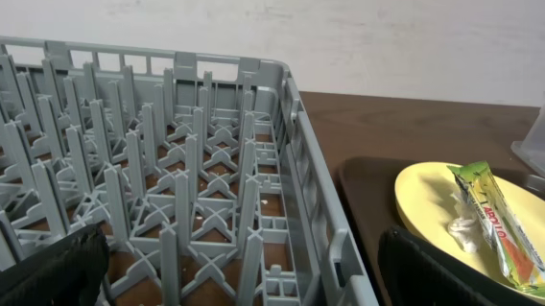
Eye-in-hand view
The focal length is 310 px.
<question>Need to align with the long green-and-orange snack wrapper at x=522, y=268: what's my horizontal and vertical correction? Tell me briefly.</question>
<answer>Roughly 0.247 meters to the right and 0.152 meters down.</answer>
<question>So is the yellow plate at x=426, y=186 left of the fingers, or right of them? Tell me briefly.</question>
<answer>Looks like right.</answer>
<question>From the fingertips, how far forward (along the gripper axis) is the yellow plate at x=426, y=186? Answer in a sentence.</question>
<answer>It's 0.240 meters.</answer>
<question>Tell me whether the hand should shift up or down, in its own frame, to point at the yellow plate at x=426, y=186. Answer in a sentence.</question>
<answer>In the gripper's frame, pointing straight at the yellow plate at x=426, y=186 requires the gripper to move down.</answer>
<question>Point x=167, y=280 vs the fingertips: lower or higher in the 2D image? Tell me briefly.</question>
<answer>In the 2D image, point x=167, y=280 appears lower than the fingertips.</answer>
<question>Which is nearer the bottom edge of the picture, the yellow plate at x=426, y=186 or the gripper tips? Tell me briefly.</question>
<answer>The gripper tips are nearer the bottom of the picture than the yellow plate at x=426, y=186.</answer>
